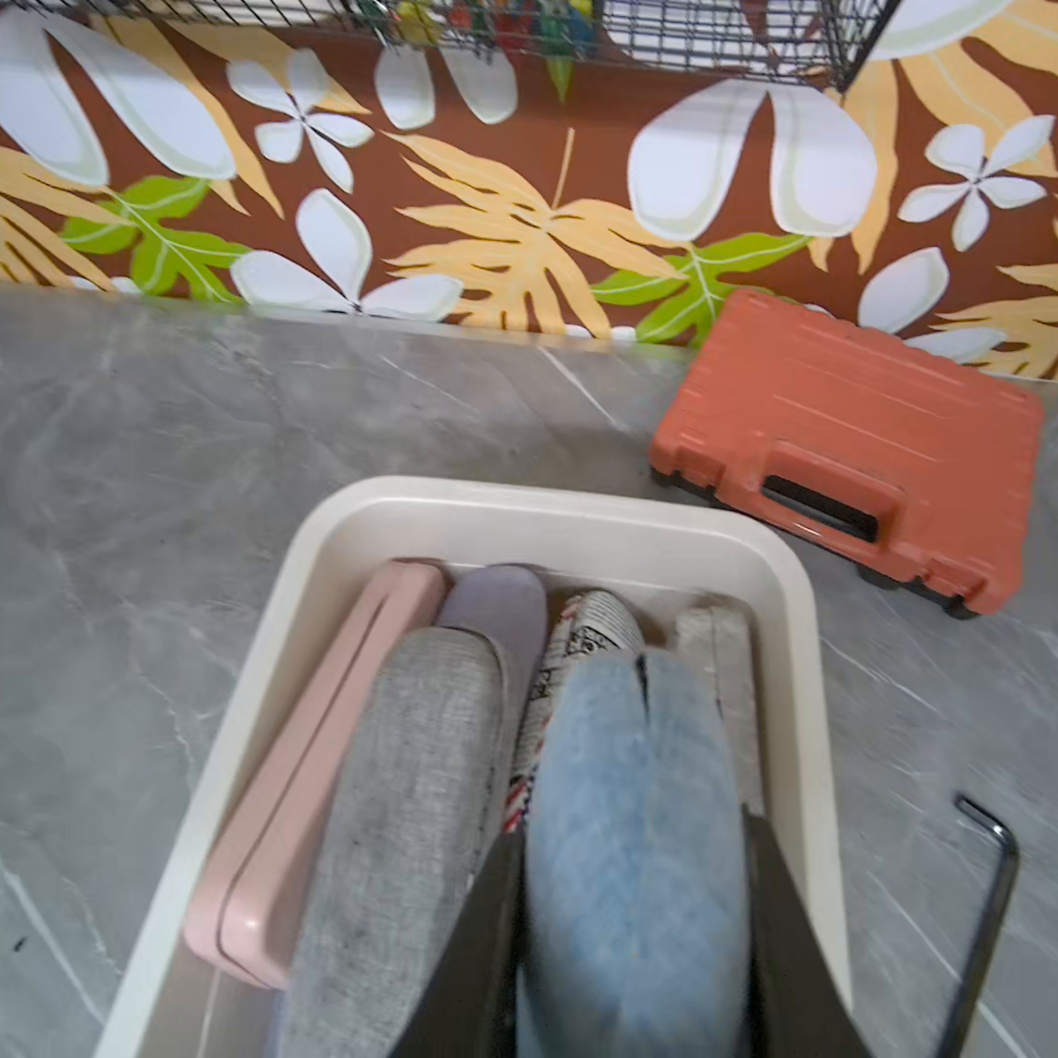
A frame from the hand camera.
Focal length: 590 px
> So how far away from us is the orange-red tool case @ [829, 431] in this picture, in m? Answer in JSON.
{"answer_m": 0.448}
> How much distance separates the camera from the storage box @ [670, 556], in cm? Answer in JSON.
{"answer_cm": 28.4}
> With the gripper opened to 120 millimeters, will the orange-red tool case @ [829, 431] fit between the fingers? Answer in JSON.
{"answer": false}
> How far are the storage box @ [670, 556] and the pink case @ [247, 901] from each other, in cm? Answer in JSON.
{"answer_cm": 20.2}
